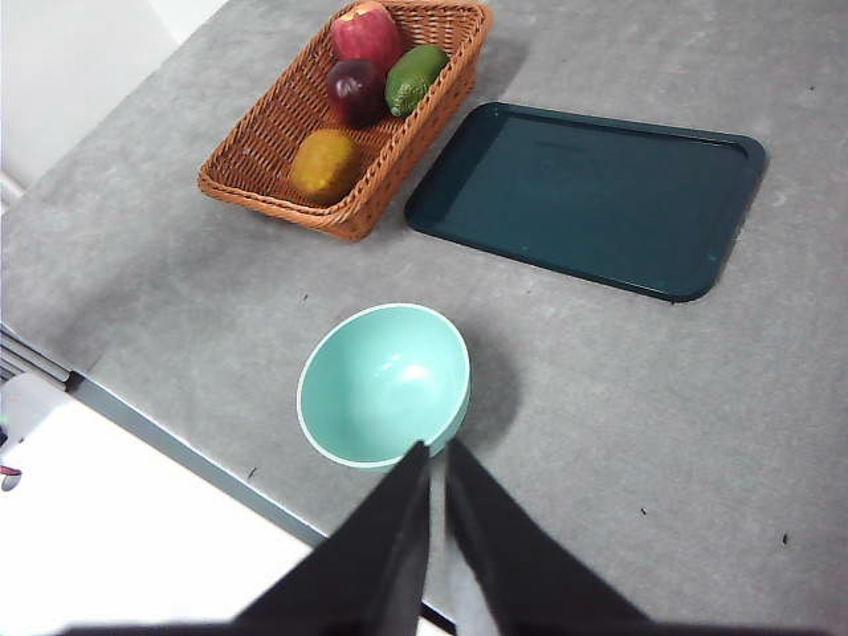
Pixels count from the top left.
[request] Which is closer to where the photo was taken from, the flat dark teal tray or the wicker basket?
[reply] I'd say the flat dark teal tray.
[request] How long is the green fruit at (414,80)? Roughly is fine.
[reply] Approximately 7 centimetres.
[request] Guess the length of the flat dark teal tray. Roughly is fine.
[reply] That's around 27 centimetres.
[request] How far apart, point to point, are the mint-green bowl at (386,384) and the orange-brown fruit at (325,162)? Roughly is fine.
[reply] roughly 22 centimetres
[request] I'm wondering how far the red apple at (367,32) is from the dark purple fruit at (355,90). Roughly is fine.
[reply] roughly 7 centimetres
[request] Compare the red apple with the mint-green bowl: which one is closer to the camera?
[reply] That would be the mint-green bowl.
